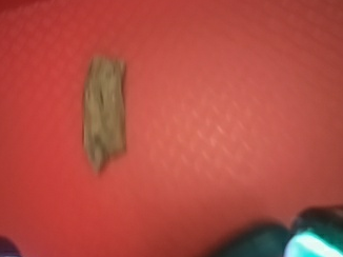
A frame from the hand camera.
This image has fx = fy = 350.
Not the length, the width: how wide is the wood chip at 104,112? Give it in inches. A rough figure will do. 1in
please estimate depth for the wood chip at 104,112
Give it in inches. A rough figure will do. 8in
